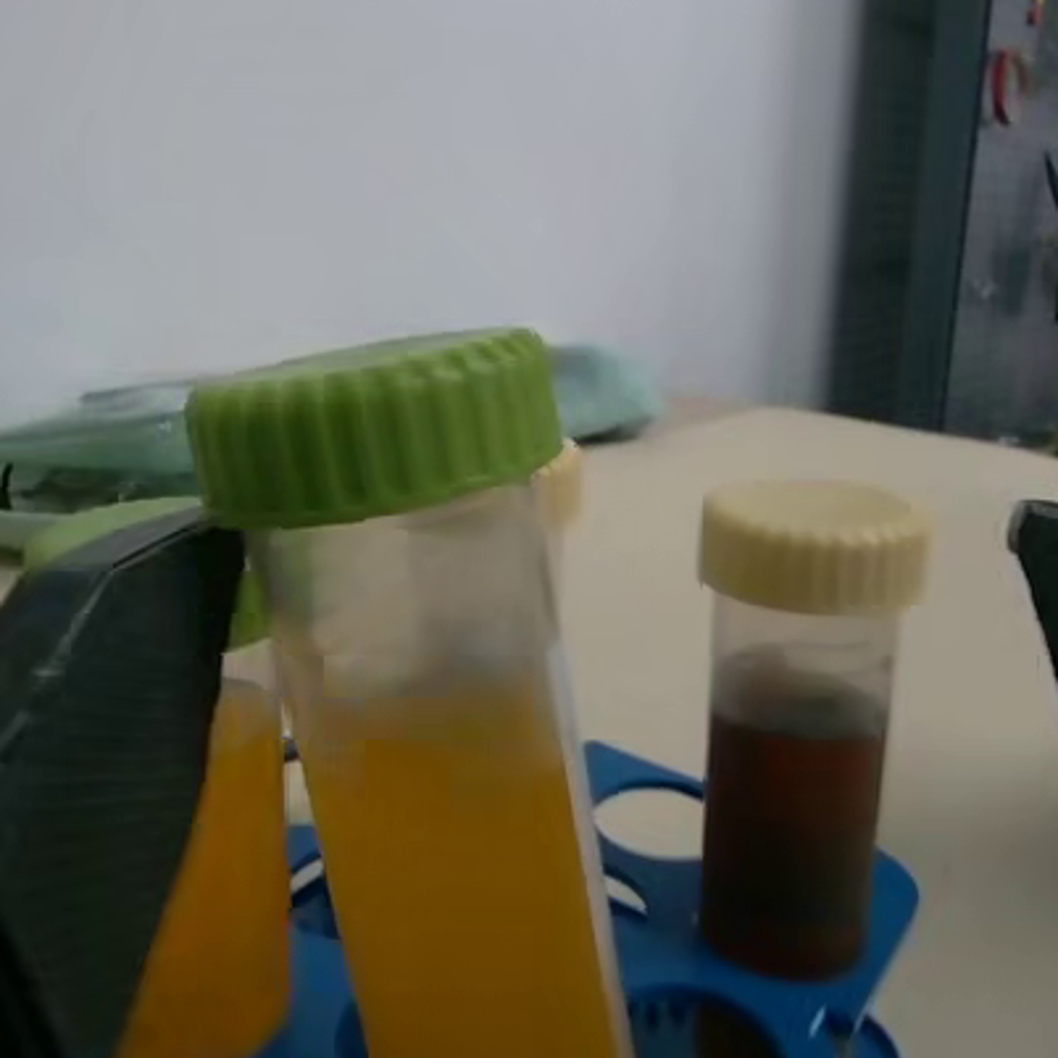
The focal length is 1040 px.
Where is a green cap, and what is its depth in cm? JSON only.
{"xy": [403, 425], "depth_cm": 8.0}
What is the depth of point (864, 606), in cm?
14.8
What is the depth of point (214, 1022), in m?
0.137
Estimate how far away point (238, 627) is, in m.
0.106
